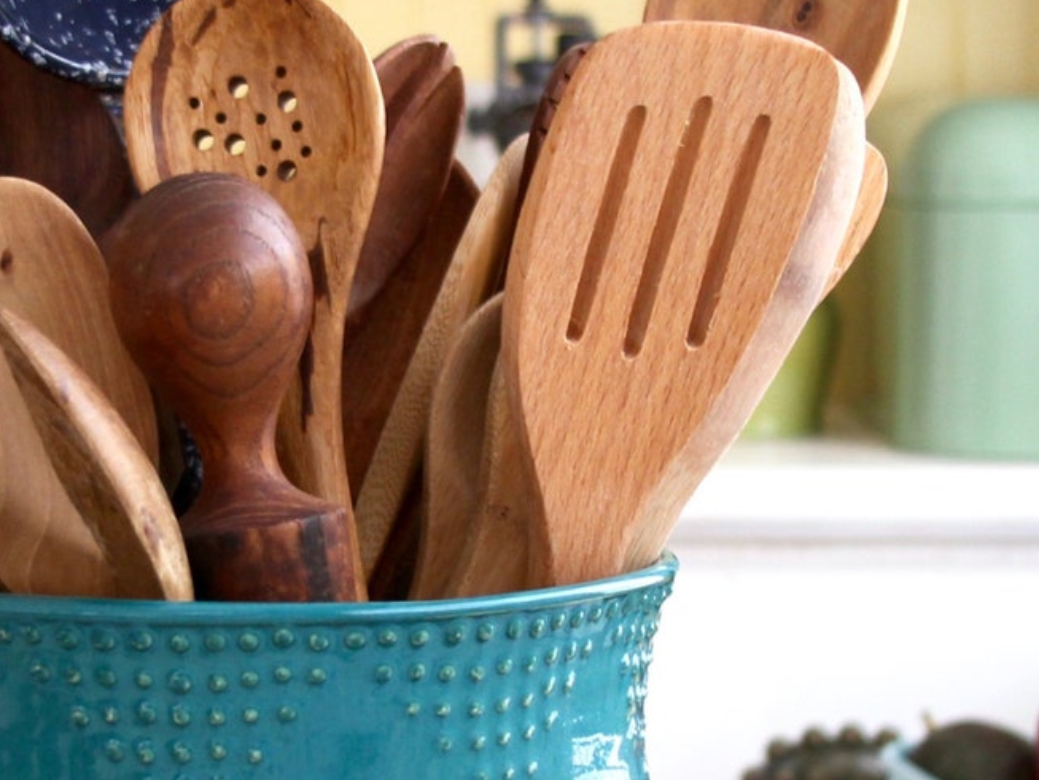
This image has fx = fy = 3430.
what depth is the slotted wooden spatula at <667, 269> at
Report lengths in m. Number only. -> 0.693
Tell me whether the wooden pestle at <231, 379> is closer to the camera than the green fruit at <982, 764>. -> yes
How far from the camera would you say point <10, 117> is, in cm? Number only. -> 80.6
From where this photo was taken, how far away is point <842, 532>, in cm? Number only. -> 168.5
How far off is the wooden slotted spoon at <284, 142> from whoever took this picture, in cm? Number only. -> 74.2
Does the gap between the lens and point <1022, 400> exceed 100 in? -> no
